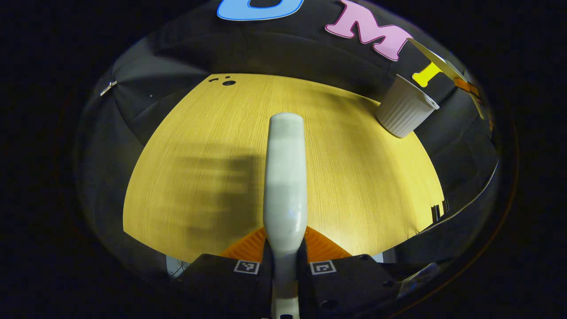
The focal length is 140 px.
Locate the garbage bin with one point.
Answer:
(405, 113)

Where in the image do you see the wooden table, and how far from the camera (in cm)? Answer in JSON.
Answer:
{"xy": [199, 133], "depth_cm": 30.3}

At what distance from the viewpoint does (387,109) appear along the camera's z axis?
42.0 centimetres

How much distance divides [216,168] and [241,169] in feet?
0.167

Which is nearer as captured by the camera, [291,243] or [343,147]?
[291,243]

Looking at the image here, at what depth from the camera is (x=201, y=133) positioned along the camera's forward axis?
0.994 ft

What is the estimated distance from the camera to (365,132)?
413 millimetres

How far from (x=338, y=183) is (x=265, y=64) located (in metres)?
0.585

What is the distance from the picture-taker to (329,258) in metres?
0.075

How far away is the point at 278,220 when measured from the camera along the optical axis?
0.338 feet

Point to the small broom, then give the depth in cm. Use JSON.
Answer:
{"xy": [285, 177], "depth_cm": 11.7}

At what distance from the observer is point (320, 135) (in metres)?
0.364

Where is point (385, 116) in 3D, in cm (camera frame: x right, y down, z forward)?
(42.0, -21.1, 44.5)

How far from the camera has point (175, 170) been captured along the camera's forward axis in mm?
240

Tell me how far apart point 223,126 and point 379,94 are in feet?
2.522

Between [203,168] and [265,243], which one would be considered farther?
[203,168]

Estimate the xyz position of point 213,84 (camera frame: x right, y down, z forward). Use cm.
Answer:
(-28.4, -35.5, 44.4)

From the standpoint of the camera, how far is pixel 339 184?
290 mm

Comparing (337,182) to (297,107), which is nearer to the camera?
(337,182)

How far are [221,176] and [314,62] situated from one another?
578 millimetres
